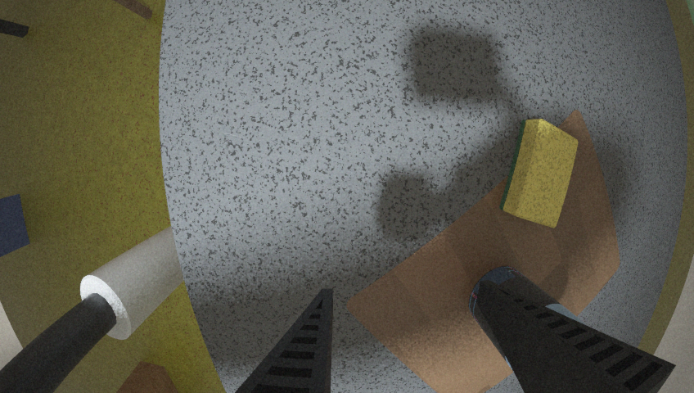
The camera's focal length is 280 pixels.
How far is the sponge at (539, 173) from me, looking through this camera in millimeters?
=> 194 millimetres
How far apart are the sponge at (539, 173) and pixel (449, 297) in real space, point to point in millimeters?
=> 143 millimetres
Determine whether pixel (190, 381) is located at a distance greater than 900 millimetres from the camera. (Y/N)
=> Y
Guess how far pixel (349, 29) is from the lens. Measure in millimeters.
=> 195 millimetres
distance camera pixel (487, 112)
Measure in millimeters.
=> 212 millimetres
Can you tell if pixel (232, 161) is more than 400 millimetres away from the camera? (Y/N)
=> N
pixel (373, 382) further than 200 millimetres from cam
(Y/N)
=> Y
